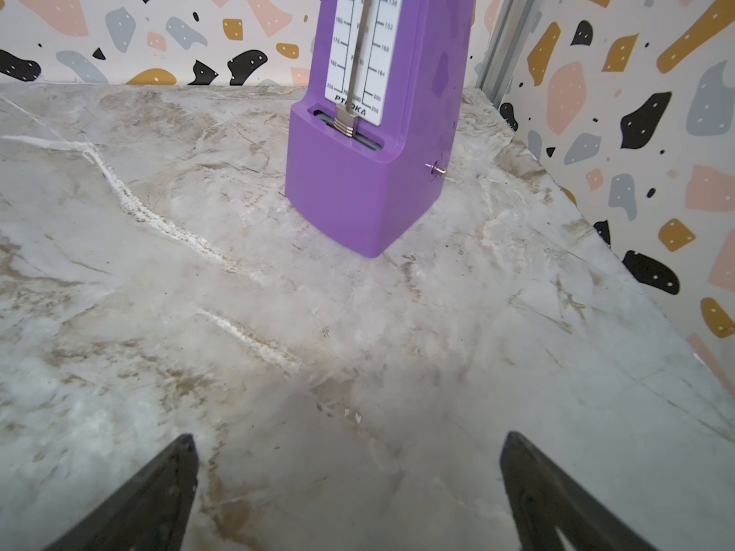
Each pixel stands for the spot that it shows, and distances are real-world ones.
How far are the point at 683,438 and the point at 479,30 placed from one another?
0.409 metres

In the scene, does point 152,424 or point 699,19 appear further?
point 699,19

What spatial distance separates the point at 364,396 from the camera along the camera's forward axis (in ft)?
0.523

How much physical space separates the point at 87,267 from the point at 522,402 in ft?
0.865

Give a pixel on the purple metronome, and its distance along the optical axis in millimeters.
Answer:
(346, 182), 185 millimeters

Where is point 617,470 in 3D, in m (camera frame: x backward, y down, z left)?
(-0.156, 0.087, -0.119)

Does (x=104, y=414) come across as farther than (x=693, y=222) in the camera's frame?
No

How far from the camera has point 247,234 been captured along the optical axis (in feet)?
0.694

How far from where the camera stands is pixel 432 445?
0.150 m

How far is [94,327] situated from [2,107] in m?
0.271

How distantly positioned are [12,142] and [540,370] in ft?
1.386

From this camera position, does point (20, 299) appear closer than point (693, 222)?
Yes

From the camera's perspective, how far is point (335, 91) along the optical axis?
17.7 cm

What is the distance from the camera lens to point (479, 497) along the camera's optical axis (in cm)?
14.1

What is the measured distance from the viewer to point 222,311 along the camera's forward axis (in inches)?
6.92

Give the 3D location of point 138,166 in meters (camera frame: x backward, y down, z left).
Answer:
(-0.238, -0.082, 0.186)

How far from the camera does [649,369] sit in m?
0.191

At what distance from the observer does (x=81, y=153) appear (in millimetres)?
239
